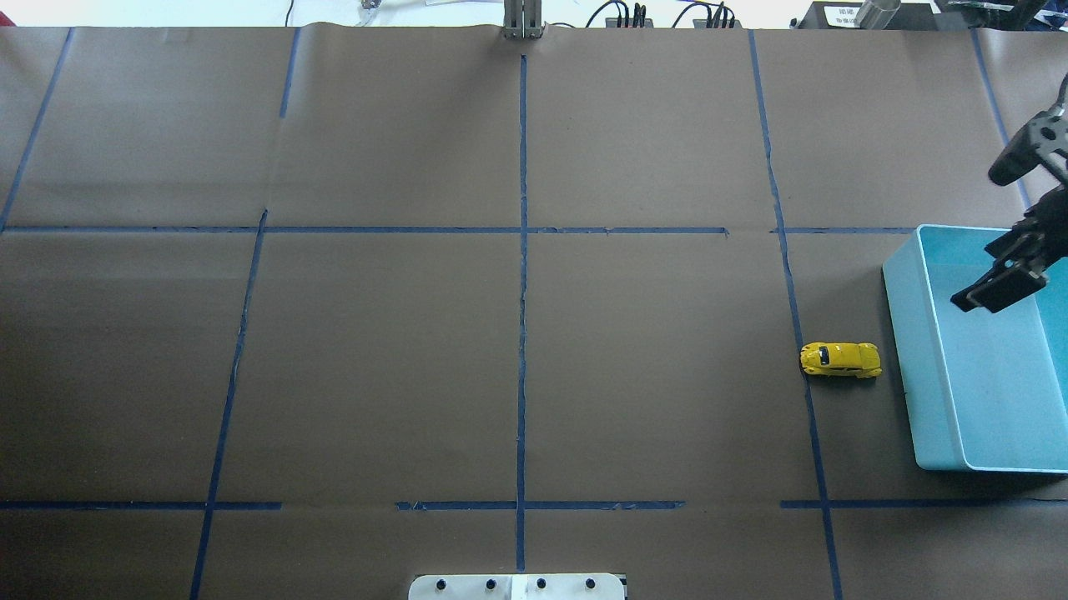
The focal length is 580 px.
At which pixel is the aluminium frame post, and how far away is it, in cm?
(523, 18), 99.0 cm
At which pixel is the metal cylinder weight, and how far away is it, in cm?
(871, 14), 107.9 cm
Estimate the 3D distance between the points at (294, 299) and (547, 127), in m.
0.484
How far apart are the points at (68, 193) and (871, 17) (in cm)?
140.4
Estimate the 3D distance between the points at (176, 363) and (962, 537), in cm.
107.8
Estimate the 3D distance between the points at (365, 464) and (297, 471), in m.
0.089
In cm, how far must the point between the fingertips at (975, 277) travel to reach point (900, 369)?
20.8
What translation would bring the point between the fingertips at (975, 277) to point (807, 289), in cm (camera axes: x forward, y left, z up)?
21.2, 8.9, -0.9
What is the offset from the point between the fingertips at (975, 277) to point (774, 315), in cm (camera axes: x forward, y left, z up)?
20.3, 14.1, -4.7
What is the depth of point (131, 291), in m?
0.857
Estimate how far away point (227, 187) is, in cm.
92.3
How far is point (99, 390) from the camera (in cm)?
80.1
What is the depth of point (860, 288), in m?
0.866
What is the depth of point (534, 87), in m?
0.992
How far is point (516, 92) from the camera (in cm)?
98.9
